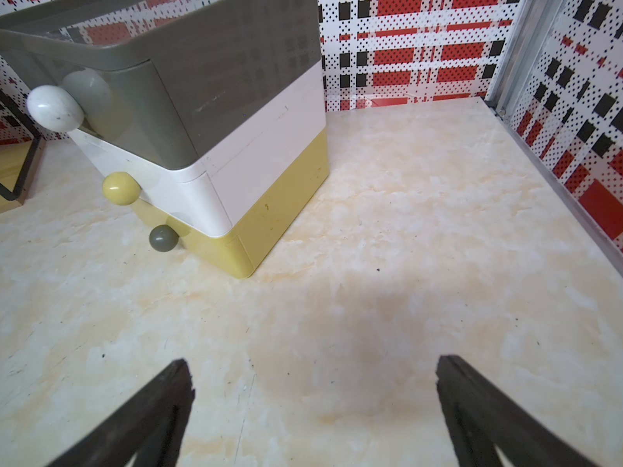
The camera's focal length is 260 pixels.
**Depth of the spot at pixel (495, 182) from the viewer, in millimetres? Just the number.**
341

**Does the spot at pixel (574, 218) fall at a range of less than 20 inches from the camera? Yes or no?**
yes

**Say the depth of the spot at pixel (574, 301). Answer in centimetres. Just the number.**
24.4

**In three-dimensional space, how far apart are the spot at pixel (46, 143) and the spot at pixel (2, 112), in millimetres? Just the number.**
100

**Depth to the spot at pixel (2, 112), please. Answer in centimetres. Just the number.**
53.3

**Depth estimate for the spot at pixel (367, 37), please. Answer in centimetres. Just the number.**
43.6

